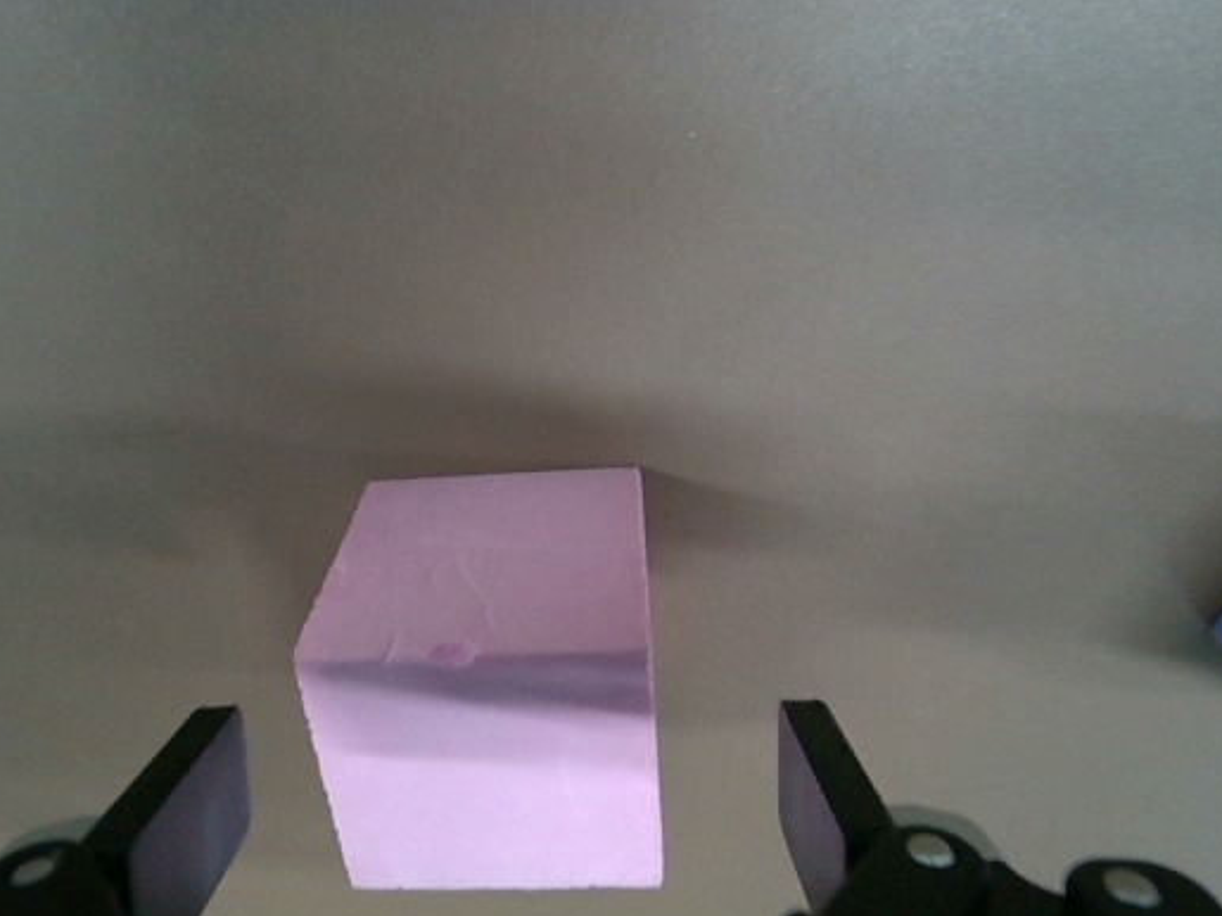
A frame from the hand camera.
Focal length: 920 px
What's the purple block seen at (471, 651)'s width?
Around 57 millimetres.
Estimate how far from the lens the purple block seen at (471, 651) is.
Around 149 millimetres.
